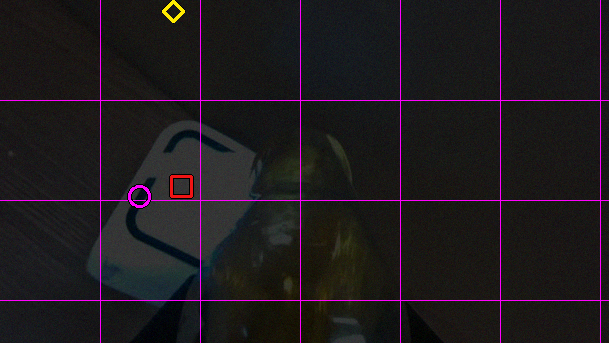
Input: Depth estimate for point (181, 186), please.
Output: 277 mm
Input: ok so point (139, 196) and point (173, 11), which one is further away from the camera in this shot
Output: point (173, 11)
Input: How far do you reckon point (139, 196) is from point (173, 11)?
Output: 168 mm
